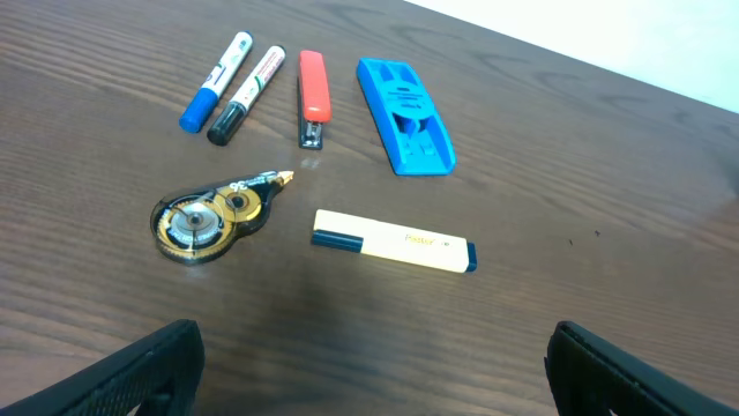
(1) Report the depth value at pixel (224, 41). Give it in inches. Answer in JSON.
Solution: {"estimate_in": 14.2}
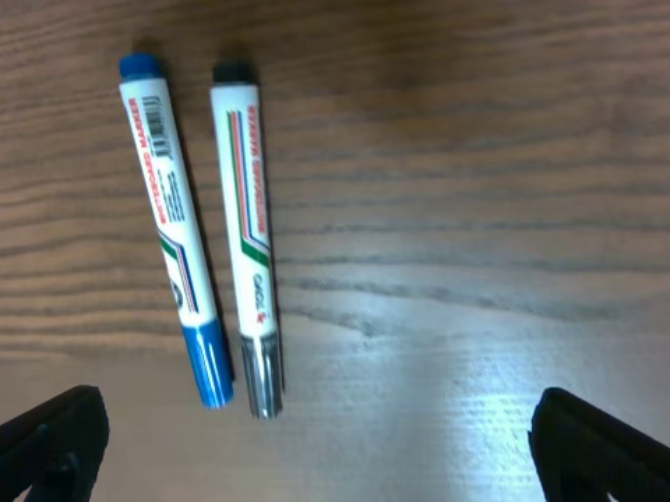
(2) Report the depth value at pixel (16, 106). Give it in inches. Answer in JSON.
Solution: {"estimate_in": 6.8}
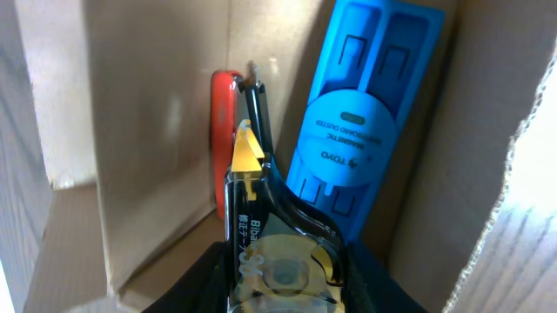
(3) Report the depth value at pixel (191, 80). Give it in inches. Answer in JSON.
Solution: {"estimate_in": 6.2}
